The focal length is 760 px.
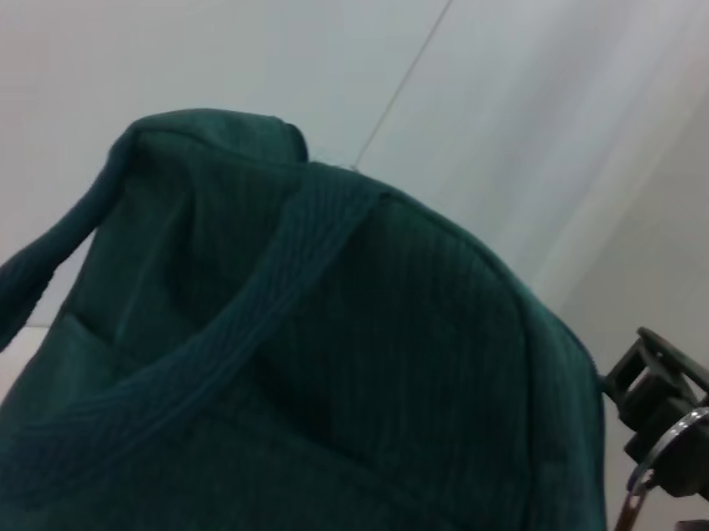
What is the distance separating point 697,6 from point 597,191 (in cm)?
33.2

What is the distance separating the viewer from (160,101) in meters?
0.463

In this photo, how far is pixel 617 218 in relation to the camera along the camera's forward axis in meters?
1.624

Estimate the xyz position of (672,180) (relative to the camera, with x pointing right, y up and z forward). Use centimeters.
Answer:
(67.4, 18.1, 164.9)

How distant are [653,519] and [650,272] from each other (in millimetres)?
498

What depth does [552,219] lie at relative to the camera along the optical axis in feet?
4.046

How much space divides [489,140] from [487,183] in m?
0.079

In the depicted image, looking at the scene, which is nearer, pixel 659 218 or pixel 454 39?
pixel 454 39

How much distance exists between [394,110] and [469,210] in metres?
0.293

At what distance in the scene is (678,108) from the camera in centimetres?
149.6

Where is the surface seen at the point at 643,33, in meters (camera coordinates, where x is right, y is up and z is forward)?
(0.404, 0.326, 1.083)

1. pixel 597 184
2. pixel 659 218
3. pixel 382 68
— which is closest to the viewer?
pixel 382 68

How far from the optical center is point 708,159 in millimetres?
1627

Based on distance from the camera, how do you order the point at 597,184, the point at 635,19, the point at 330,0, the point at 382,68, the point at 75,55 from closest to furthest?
the point at 75,55
the point at 330,0
the point at 382,68
the point at 635,19
the point at 597,184

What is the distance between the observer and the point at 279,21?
50.6cm

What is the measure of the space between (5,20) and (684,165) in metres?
1.548

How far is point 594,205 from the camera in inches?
54.99

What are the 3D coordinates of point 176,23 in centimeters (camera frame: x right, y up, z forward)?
(-10.3, 14.1, 44.1)

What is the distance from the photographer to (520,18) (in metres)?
0.769

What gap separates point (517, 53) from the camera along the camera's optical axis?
80.6 cm

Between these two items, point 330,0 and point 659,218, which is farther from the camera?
point 659,218

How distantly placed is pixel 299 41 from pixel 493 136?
0.397m

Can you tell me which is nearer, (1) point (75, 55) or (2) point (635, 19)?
(1) point (75, 55)
